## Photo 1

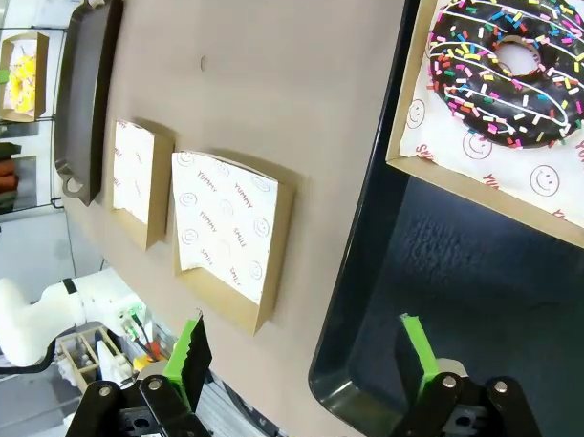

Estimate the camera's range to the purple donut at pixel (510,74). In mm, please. 131
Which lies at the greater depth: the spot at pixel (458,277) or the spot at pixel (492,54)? spot at pixel (458,277)
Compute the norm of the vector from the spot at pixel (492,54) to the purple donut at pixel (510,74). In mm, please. 14
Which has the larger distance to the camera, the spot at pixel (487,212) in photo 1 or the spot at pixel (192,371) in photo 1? spot at pixel (487,212) in photo 1
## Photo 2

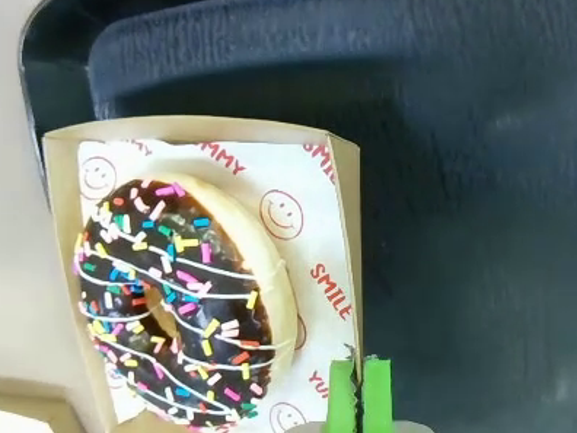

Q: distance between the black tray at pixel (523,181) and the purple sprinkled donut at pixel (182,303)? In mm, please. 138
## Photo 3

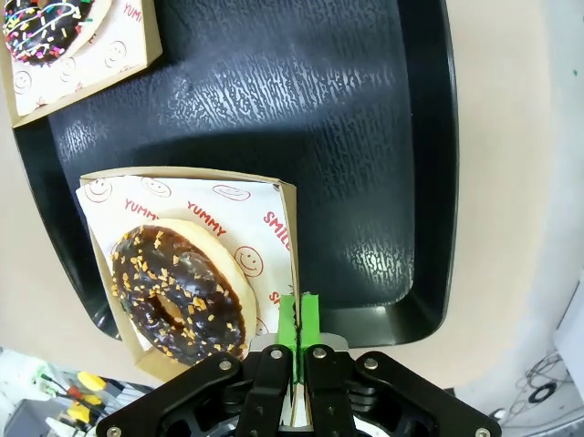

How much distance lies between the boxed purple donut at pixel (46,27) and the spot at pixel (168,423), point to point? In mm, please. 201
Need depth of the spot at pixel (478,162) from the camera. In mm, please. 179
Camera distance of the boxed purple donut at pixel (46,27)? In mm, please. 122
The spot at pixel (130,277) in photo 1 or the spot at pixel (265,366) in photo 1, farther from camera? spot at pixel (130,277) in photo 1
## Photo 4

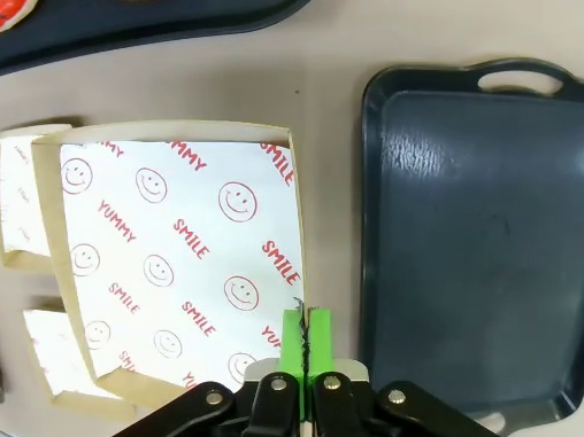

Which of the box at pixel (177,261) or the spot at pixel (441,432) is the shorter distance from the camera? spot at pixel (441,432)
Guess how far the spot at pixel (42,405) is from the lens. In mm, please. 476
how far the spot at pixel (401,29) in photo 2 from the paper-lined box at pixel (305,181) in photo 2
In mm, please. 77
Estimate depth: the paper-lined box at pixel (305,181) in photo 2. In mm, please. 153
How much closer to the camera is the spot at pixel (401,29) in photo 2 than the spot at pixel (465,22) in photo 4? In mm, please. 126
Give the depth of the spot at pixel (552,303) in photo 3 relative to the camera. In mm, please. 1209
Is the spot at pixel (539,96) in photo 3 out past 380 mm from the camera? no
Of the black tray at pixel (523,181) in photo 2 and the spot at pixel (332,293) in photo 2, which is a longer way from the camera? black tray at pixel (523,181) in photo 2
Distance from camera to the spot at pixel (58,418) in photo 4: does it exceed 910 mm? no
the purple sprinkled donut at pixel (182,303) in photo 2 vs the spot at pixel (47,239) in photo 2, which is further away spot at pixel (47,239) in photo 2
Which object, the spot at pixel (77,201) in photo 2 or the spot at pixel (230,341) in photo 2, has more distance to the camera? spot at pixel (77,201) in photo 2
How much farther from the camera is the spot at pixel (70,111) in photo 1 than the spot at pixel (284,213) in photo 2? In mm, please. 475
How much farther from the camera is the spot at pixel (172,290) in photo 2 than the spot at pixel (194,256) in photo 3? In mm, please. 30
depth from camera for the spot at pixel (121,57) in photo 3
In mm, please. 157
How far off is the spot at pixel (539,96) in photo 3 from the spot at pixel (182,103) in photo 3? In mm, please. 222
